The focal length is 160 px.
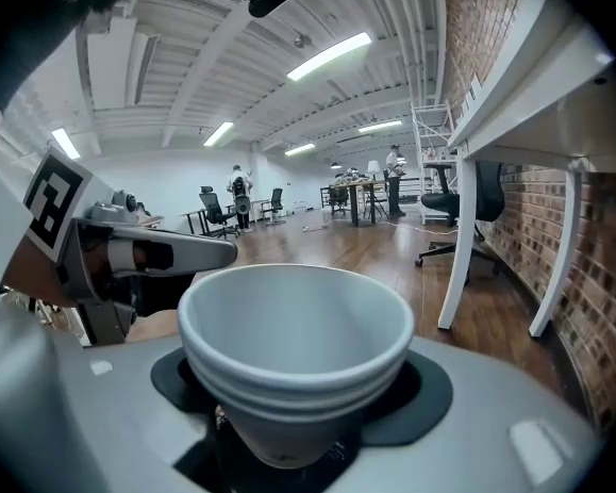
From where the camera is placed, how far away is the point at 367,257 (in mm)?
1375

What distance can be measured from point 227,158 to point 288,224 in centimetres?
280.4

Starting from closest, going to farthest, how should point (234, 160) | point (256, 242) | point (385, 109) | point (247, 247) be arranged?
point (247, 247)
point (256, 242)
point (385, 109)
point (234, 160)

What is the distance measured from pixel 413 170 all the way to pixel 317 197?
141.93 inches

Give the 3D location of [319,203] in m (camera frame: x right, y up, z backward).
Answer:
(0.467, 1.678, -6.201)

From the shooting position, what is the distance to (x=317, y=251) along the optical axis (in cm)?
168.8

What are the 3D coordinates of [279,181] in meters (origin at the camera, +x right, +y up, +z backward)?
(-0.977, 2.248, -5.257)

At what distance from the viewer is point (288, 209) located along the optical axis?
5593 mm

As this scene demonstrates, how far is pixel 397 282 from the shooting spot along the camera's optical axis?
932 millimetres

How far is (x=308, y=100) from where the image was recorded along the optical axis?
9.538 ft

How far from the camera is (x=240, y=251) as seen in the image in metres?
2.07

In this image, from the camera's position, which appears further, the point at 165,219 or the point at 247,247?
the point at 165,219

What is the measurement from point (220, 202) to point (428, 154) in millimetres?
4788

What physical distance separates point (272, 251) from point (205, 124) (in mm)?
3690

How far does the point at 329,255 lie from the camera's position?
155.2 cm

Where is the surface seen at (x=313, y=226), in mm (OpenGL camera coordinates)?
(107, 406, -3187)

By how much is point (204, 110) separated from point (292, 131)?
2.44 metres

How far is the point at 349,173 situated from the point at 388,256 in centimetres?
161.7

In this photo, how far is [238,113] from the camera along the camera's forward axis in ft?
9.38

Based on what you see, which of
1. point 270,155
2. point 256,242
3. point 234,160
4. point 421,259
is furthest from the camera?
point 270,155

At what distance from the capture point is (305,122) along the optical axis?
12.265 ft

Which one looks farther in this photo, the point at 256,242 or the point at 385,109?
the point at 385,109

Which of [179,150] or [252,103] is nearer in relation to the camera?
[252,103]
